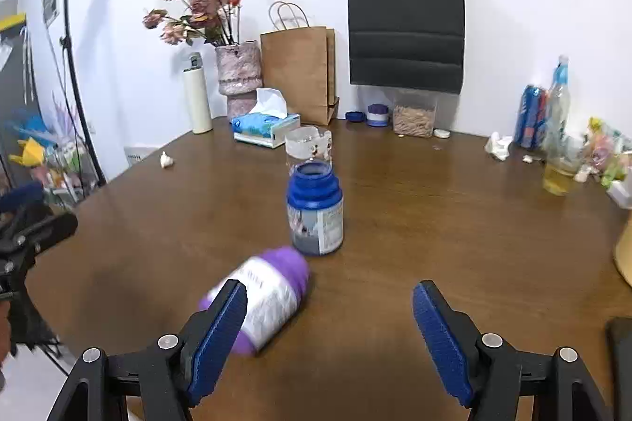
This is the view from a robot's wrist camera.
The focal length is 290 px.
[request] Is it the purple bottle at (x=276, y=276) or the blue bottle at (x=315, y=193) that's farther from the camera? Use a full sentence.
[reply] In this photo, of the purple bottle at (x=276, y=276) and the blue bottle at (x=315, y=193), the more distant one is the blue bottle.
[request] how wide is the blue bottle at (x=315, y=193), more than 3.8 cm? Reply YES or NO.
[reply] YES.
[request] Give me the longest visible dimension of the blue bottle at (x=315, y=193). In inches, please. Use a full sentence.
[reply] A ruler laid along the blue bottle at (x=315, y=193) would read about 4.2 in.
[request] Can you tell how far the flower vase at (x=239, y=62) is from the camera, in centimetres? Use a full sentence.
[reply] Measured from the camera, the flower vase at (x=239, y=62) is 68.1 cm away.
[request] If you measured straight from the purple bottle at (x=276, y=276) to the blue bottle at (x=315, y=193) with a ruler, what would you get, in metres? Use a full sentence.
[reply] The 3D distance between the purple bottle at (x=276, y=276) and the blue bottle at (x=315, y=193) comes to 0.099 m.
